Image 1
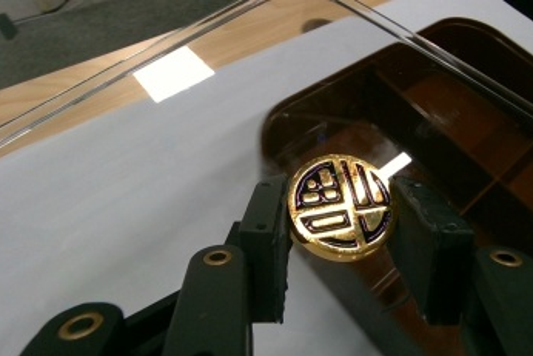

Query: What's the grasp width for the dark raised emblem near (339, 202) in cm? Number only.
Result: 2.9
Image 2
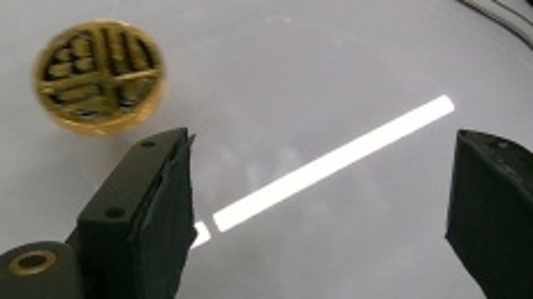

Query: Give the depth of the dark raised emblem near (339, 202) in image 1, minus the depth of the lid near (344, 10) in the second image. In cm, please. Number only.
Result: -9.8
